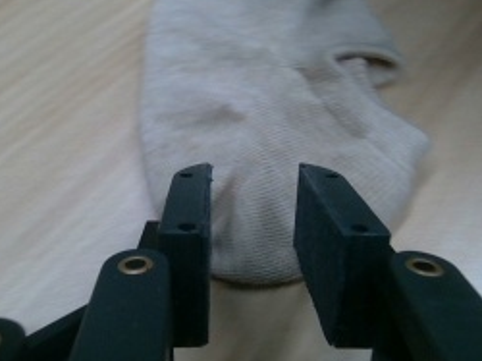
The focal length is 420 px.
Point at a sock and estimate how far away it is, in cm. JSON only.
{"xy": [272, 53], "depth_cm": 13.9}
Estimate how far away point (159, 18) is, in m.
0.156
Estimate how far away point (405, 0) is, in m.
0.161
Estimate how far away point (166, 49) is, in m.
0.145
